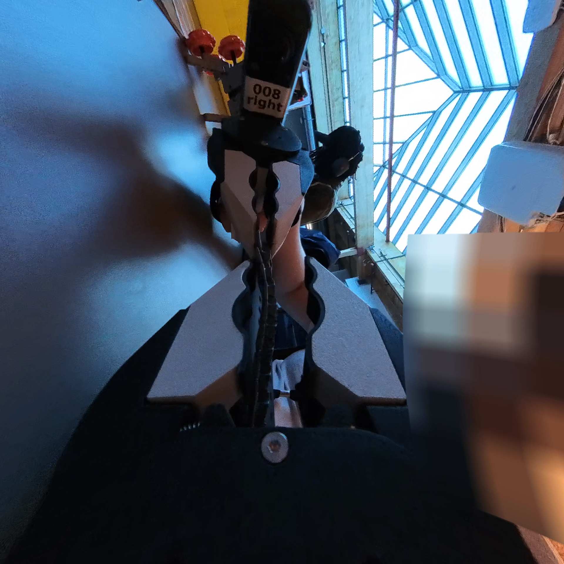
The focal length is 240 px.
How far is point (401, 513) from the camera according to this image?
0.136ft

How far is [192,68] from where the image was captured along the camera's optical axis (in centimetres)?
33.0

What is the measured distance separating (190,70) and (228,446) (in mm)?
430

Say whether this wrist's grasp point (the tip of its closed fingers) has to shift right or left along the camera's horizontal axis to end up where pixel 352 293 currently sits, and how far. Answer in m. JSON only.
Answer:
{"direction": "right", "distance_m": 0.031}

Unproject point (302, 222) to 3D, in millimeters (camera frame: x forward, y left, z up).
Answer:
(1193, -103, 301)

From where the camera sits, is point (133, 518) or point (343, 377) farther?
point (343, 377)

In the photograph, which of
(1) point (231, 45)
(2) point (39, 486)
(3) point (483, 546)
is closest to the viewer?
(3) point (483, 546)

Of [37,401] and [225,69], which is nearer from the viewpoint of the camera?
[37,401]

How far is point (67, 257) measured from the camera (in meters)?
0.087

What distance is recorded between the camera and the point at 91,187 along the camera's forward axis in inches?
4.16

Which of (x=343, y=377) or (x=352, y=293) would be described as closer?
(x=343, y=377)

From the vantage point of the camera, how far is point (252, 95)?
8.29 inches

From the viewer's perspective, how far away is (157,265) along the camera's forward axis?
0.142m

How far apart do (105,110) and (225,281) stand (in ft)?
0.380

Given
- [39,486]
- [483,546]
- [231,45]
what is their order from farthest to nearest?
1. [231,45]
2. [39,486]
3. [483,546]

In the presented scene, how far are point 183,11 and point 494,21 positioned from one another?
6963mm

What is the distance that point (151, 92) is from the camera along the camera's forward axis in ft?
0.613

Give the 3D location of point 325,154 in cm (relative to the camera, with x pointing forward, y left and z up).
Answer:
(118.0, -21.5, 63.4)

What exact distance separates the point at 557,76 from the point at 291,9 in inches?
116.92

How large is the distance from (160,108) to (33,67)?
0.405ft

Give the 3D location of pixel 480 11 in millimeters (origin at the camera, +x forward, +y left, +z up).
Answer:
(4361, -3651, 4978)

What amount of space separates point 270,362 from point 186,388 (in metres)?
0.045

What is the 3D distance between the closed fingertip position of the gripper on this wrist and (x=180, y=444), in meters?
0.115

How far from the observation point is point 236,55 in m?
0.353

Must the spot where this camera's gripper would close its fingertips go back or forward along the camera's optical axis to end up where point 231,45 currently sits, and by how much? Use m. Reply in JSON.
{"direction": "forward", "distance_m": 0.185}

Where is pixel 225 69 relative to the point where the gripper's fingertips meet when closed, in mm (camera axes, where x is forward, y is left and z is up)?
(200, 83, 302)

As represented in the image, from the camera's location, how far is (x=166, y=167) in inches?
7.22
